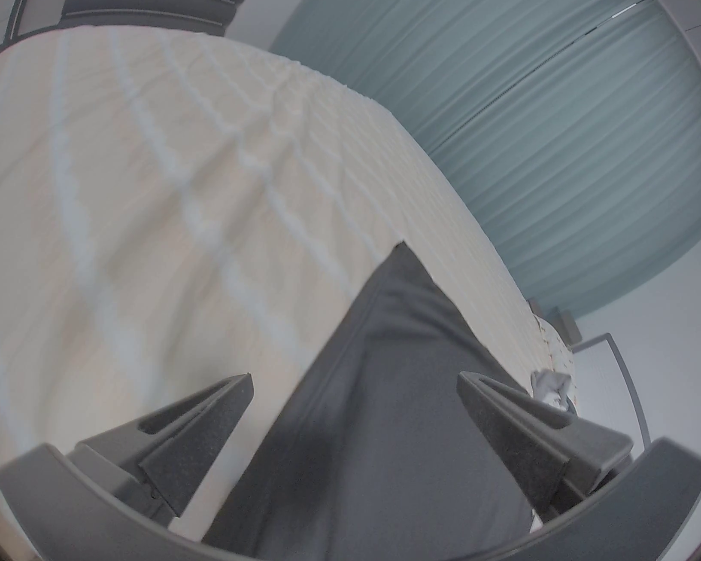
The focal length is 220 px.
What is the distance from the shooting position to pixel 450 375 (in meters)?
0.237

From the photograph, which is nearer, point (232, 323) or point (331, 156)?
point (232, 323)

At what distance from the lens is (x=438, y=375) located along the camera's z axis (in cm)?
22.1

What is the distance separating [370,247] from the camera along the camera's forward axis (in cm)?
25.5

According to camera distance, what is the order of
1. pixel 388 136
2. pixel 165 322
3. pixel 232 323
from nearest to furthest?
pixel 165 322, pixel 232 323, pixel 388 136

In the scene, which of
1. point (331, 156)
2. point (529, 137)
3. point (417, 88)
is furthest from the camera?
point (417, 88)

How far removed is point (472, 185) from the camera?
125.0cm

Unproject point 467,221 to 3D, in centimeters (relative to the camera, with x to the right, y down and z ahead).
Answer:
(49.0, -24.5, 84.7)

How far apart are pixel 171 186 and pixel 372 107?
95.0 cm

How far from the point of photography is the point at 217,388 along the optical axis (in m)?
0.075

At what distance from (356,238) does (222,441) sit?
0.213 m

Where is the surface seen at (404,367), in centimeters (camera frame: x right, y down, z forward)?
(4.8, 7.9, 19.2)

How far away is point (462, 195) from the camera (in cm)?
131.7

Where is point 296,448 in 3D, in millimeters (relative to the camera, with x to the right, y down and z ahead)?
(-31, 95, 108)

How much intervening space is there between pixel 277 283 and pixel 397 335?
0.387ft

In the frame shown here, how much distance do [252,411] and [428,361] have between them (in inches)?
6.93

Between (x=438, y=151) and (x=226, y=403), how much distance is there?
5.175 feet

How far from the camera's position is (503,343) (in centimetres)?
46.1

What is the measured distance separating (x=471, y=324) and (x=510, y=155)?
1.302 metres

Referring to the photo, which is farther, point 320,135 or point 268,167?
point 320,135

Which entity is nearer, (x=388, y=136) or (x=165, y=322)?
(x=165, y=322)

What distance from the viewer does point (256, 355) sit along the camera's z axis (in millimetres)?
124

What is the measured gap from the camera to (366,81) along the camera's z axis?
1.184 metres
